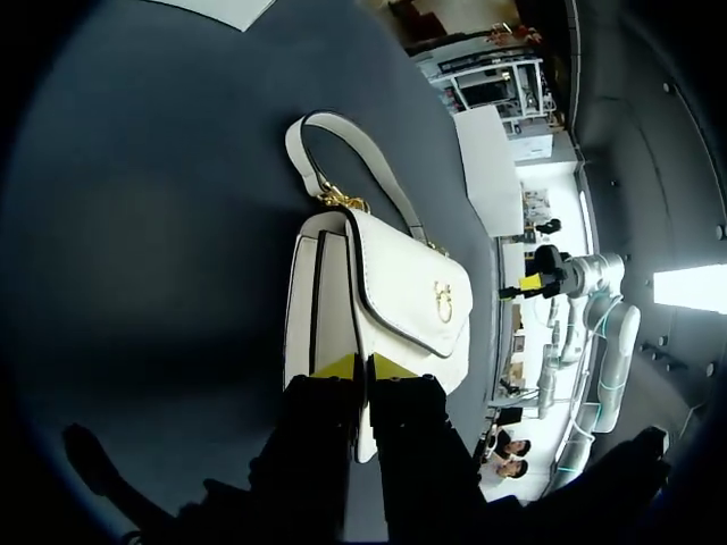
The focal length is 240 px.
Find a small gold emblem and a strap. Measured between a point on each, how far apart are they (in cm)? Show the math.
Small gold emblem: at (443, 290), depth ≈ 17.3 cm
Strap: at (332, 122), depth ≈ 16.7 cm
Difference across the image ≈ 15.9 cm
Depth difference = 17.3 − 16.7 = 0.6 cm
Distance = √(difference across the image² + depth difference²) = √(15.9² + 0.6²) = 15.9 cm
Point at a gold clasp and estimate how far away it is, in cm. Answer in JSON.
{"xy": [332, 198], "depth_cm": 16.0}
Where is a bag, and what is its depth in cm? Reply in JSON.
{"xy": [375, 290], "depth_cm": 11.6}
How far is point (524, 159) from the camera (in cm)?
389.0
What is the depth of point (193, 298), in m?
0.094
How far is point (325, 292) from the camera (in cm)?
12.8
